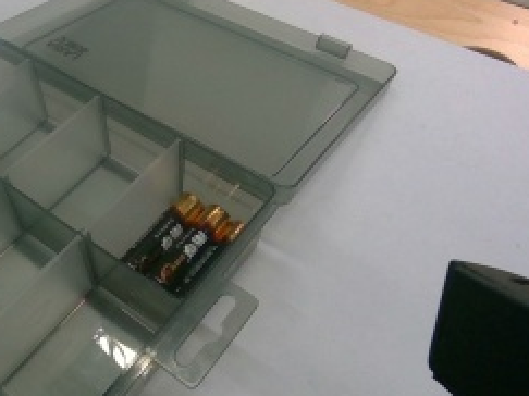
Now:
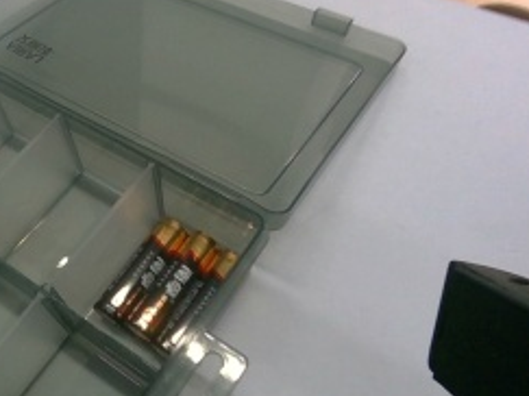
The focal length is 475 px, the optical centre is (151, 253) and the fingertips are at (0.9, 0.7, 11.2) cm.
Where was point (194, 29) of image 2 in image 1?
[213, 44]
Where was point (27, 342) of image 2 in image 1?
[54, 289]
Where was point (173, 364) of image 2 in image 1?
[192, 302]
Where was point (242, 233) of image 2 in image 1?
[251, 209]
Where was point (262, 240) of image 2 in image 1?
[269, 211]
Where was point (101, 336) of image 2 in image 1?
[123, 288]
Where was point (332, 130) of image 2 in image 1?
[329, 132]
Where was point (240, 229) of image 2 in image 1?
[250, 205]
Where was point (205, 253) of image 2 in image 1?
[219, 224]
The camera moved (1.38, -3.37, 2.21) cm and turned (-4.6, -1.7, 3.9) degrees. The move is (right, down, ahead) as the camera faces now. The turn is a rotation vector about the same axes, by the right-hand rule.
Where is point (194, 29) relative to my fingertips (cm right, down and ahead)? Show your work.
In image 1: (213, 44)
Lens distortion: small
With the camera's turn undone = (213, 44) rotated by (4.6, 1.7, -3.9) degrees = (214, -9)
Disparity in y = -9 − 29 = -38 px
Pixels from centre = -9 − 253 = -262 px
Depth = (focal length × move down − pixels from centre × move ahead) / disparity = (475 × (-3.37) − (-262) × 2.21) / (-38) = (-1600.75 − (-579.02)) / (-38) = -1021.73 / (-38) = 26.9 cm
Right of the camera ≈ 2.5 cm
Down from the camera ≈ -12.8 cm
Offset = (right, down, depth) − fingertips = (2.5, -12.8, 26.9) − (0.9, 0.7, 11.2) = (1.6, -13.5, 15.7) cm
Is that point where the fingertips would close? no
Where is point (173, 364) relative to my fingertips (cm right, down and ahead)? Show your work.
In image 1: (192, 302)
Lens distortion: small
With the camera's turn undone = (192, 302) rotated by (4.6, 1.7, -3.9) degrees = (208, 260)
Disparity in y = 260 − 364 = -104 px
Pixels from centre = 260 − 253 = 7 px
Depth = (focal length × move down − pixels from centre × move ahead) / disparity = (475 × (-3.37) − 7 × 2.21) / (-104) = (-1600.75 − 15.47) / (-104) = -1616.22 / (-104) = 15.5 cm
Right of the camera = (x − centre x) × depth / focal length = (173 − 151) × 15.5 / 475 = 0.7 cm
Down from the camera = (y − centre y) × depth / focal length = (364 − 253) × 15.5 / 475 = 3.6 cm
Offset = (right, down, depth) − fingertips = (0.7, 3.6, 15.5) − (0.9, 0.7, 11.2) = (-0.2, 2.9, 4.3) cm
Is that point where the fingertips would close? no
